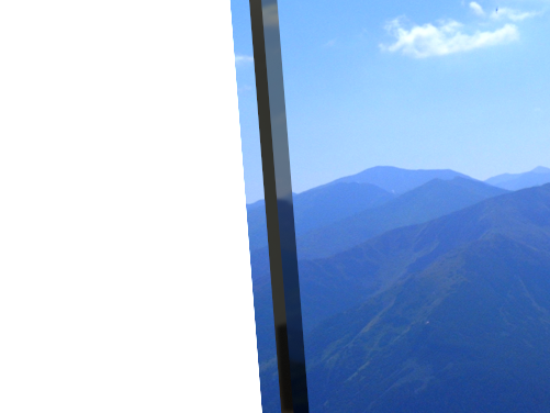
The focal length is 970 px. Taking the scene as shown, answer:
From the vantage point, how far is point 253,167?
916 cm

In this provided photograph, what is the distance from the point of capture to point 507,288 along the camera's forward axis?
28.8 ft

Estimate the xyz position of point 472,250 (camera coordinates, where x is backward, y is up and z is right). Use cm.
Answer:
(-888, -41, 181)

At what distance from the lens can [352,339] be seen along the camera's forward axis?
9103mm

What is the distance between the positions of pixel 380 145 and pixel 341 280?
131cm

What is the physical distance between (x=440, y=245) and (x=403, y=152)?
0.93 metres

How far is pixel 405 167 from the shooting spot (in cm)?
908

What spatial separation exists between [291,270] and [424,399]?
629 centimetres

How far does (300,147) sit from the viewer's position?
9.21 meters

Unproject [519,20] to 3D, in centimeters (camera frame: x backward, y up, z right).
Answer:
(-878, 166, 219)

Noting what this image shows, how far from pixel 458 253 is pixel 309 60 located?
7.48 feet

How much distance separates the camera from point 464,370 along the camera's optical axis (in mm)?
8868

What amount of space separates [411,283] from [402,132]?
1412 mm

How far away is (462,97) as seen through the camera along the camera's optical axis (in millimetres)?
8955

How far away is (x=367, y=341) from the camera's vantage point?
9.09 metres

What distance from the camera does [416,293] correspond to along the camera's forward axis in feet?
29.6

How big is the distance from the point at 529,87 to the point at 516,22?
594 mm

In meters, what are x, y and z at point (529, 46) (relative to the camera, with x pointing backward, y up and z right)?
(-8.75, 1.42, 2.27)
